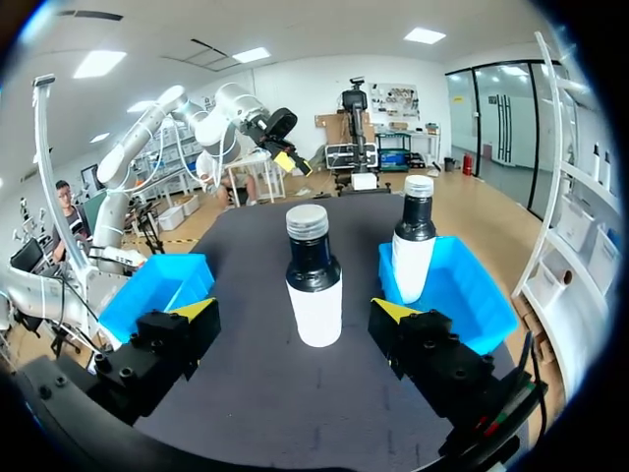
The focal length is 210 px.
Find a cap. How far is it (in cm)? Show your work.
Pixel: (307, 220)
Edge pixels: (286, 222), (327, 222)
Span in pixels = 327 - 286 = 41 px
Real span: about 3.8 cm
Distance = focal length * real span / span in pixels = 210 * 3.8 / 41 = 19.5 cm
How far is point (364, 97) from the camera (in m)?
2.05
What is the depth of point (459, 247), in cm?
30.3
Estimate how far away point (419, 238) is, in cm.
24.2
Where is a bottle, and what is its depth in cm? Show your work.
Pixel: (313, 274)
Edge pixels: (286, 275), (341, 275)
Span in pixels = 341 - 286 = 55 px
Real span: about 5.9 cm
Distance = focal length * real span / span in pixels = 210 * 5.9 / 55 = 22.5 cm
